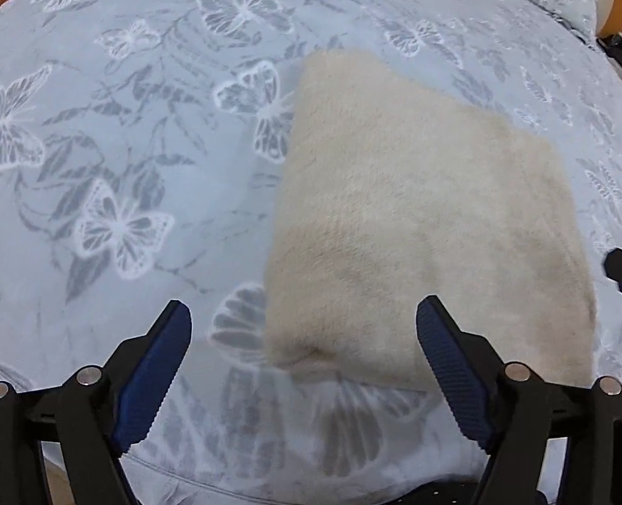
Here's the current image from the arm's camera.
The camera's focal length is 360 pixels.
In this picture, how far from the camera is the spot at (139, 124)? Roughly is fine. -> Approximately 0.24 meters
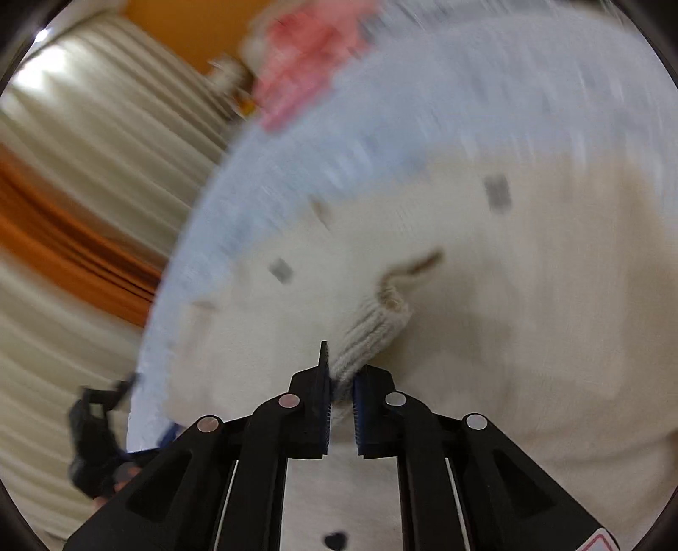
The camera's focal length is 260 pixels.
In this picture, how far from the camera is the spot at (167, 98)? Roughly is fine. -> Approximately 1.10 meters
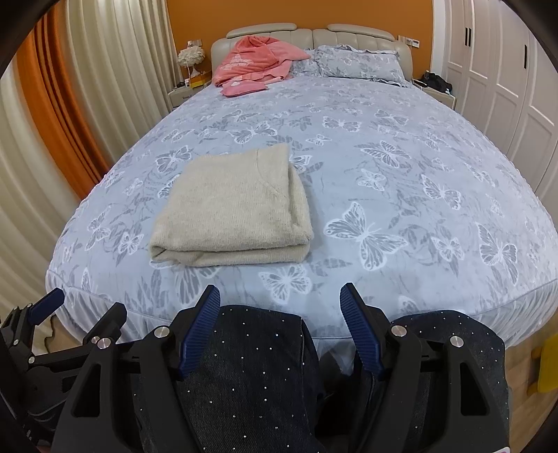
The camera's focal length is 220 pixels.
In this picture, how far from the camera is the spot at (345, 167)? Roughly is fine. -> Approximately 0.44 meters
